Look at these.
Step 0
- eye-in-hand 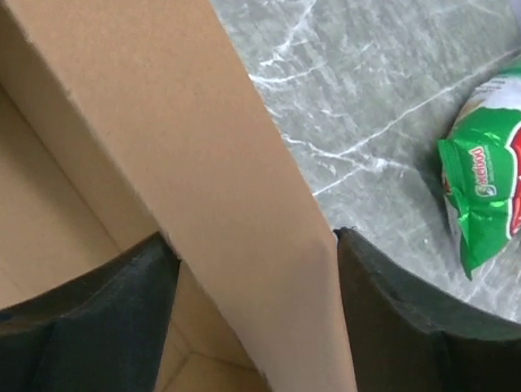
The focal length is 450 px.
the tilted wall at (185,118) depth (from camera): 0.126 m.
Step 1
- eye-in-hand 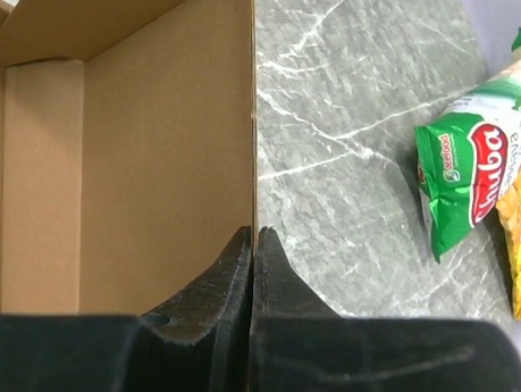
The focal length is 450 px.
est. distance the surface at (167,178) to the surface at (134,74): 0.067 m.
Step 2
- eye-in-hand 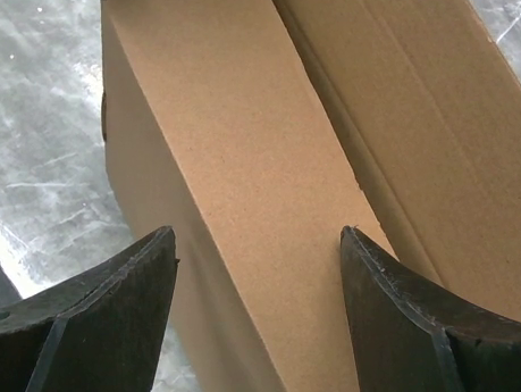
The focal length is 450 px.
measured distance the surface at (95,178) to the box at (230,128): 0.199 m.
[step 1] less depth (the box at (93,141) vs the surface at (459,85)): The box at (93,141).
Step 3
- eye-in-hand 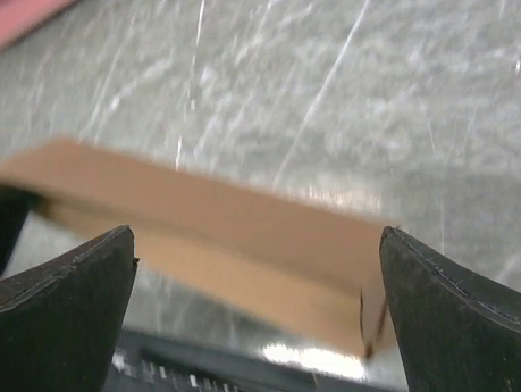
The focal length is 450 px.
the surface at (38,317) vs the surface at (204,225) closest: The surface at (38,317).
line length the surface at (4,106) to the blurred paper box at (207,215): 0.582 m.
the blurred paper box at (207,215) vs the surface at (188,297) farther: The surface at (188,297).
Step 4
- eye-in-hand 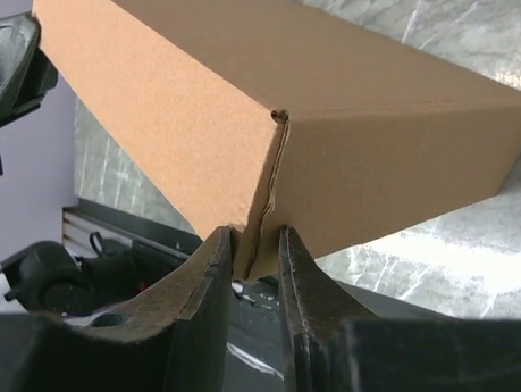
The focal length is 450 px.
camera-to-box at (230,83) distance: 0.138 m.
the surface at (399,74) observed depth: 0.201 m.
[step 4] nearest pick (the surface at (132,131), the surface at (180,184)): The surface at (180,184).
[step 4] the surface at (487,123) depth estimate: 0.198 m.
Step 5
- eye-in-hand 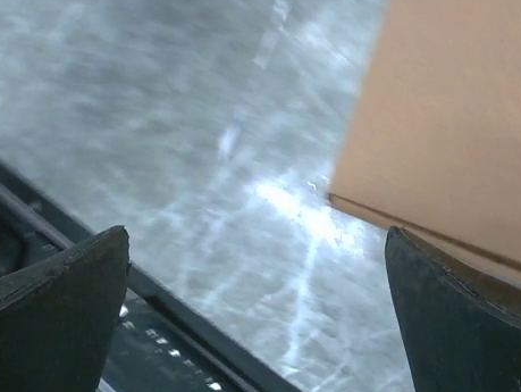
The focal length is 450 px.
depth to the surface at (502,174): 0.163 m.
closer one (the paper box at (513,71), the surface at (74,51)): The paper box at (513,71).
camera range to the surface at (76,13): 0.361 m.
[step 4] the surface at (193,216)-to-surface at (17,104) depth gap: 0.190 m.
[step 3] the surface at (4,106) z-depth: 0.671 m.
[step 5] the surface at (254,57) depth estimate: 0.282 m.
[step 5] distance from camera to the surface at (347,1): 0.252 m.
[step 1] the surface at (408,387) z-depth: 0.031 m.
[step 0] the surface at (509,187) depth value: 0.370 m.
